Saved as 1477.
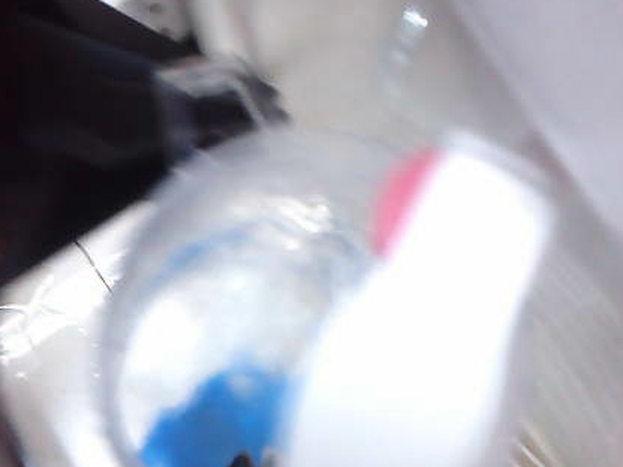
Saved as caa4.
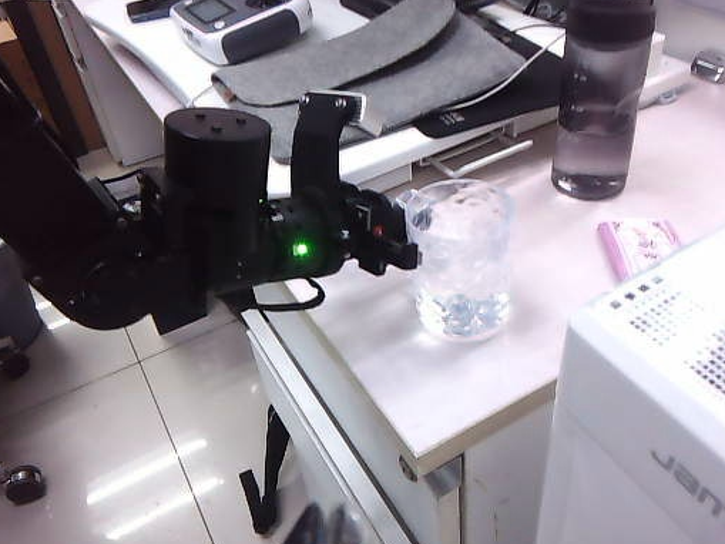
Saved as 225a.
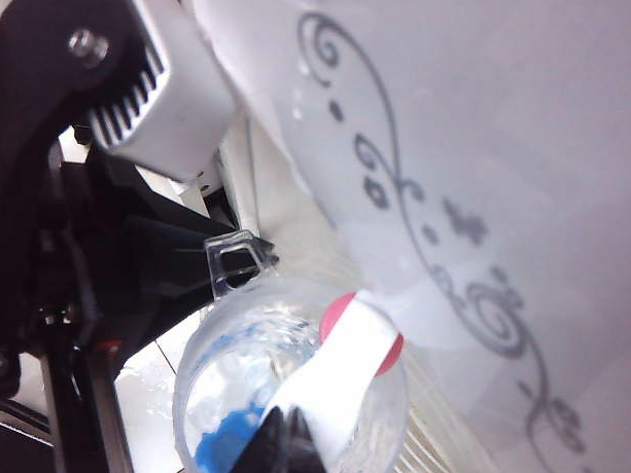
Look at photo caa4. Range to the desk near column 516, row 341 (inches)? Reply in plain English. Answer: 19.0 inches, roughly.
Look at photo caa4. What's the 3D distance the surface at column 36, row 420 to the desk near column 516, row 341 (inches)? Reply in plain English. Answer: I get 51.5 inches.
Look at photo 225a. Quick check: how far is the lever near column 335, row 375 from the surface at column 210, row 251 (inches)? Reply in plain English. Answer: Roughly 3.5 inches.
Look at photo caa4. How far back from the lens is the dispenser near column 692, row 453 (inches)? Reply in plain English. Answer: Maybe 7.2 inches.
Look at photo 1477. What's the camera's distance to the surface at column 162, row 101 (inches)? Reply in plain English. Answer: I'd estimate 5.5 inches.
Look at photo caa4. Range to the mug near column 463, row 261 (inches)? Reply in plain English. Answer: 17.3 inches from the camera.
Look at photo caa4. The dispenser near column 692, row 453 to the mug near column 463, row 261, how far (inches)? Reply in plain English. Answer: About 10.4 inches, straight-line.
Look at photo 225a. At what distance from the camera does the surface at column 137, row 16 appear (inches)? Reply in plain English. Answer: That's 3.3 inches.
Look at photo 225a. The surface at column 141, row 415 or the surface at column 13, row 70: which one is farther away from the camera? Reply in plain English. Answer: The surface at column 141, row 415 is more distant.
